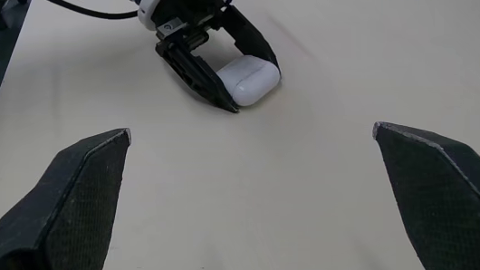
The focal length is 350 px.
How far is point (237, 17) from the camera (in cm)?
33.4
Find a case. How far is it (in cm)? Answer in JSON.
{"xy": [251, 78], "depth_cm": 30.8}
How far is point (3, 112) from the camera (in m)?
0.357
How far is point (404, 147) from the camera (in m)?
0.087
